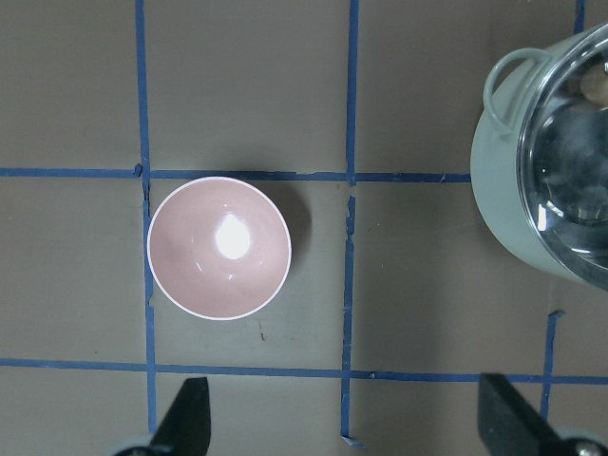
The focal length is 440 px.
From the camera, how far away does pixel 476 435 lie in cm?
53.6

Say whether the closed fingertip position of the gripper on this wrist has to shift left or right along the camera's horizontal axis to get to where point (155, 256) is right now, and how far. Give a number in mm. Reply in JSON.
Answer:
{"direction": "left", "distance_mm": 172}

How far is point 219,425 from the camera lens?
549 mm

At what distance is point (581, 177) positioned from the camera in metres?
0.454

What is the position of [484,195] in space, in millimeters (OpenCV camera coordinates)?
(181, -33, 451)

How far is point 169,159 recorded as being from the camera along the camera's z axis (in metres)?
0.510

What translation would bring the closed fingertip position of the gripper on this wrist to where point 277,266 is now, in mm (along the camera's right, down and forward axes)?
(-45, -15, 322)

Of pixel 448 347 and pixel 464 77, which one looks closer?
pixel 464 77

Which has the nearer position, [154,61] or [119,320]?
[154,61]

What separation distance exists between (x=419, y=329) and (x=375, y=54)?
32.0cm

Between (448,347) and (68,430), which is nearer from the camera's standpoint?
(448,347)

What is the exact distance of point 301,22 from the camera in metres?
0.486

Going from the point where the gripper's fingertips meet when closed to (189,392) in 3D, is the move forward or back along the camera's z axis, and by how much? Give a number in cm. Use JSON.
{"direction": "back", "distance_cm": 2.7}

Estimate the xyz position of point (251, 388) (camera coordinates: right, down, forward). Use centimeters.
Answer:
(-7.0, 19.8, 54.1)

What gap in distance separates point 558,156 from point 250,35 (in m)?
0.354

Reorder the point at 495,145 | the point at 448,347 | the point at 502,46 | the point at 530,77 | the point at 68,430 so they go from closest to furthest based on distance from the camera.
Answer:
1. the point at 530,77
2. the point at 495,145
3. the point at 502,46
4. the point at 448,347
5. the point at 68,430

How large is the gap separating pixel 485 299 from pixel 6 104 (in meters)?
0.605

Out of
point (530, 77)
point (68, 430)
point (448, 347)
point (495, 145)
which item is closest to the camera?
point (530, 77)

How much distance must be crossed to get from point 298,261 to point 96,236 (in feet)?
0.800

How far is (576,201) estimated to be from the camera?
456mm

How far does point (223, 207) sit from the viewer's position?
0.505m

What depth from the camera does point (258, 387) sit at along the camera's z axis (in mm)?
540

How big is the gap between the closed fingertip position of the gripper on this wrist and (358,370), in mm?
392

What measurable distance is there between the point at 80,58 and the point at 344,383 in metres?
0.490

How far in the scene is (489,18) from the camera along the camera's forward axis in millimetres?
478

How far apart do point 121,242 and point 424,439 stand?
1.441 ft

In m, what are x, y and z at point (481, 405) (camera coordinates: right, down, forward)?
(0.057, 0.059, 0.144)
